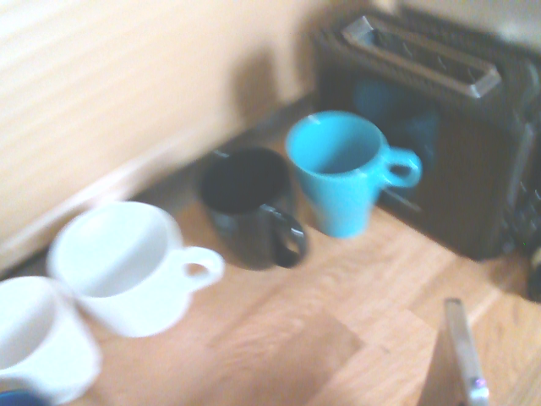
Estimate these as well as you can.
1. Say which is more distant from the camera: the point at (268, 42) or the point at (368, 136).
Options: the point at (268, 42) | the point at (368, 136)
the point at (268, 42)
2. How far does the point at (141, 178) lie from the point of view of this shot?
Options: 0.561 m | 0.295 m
0.561 m
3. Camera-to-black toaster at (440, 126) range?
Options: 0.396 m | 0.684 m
0.396 m
